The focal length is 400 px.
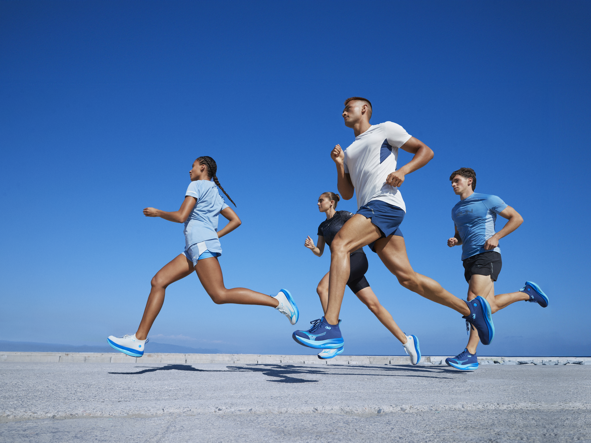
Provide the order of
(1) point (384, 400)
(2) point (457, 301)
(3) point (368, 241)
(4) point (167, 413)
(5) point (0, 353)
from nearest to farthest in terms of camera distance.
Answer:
(4) point (167, 413)
(1) point (384, 400)
(3) point (368, 241)
(2) point (457, 301)
(5) point (0, 353)

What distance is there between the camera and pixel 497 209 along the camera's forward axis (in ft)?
16.9

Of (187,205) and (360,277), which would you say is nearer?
(187,205)

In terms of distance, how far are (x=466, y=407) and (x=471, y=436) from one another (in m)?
0.62

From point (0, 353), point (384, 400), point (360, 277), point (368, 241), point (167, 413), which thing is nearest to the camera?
point (167, 413)

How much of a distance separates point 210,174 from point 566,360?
711cm

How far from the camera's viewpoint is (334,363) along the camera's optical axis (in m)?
7.43

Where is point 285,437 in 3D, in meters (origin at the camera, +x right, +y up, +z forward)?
(-0.04, -0.78, 1.46)

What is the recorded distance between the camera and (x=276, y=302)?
15.3 ft

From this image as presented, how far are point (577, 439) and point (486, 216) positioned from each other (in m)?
4.07

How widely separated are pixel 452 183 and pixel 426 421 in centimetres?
421

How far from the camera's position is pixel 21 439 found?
4.64 feet

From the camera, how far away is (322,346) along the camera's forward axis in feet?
10.1

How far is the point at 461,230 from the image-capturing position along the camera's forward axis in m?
5.39

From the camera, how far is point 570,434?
1527mm

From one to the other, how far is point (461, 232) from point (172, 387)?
163 inches

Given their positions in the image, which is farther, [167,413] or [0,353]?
[0,353]

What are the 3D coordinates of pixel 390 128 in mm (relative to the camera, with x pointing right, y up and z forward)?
(879, 860, 3726)

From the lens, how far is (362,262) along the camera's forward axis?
5.31 meters

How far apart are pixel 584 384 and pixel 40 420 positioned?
12.1 ft

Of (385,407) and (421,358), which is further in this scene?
(421,358)

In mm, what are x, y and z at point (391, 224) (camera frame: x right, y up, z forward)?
(850, -22, 3562)

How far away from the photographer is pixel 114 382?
10.2 feet
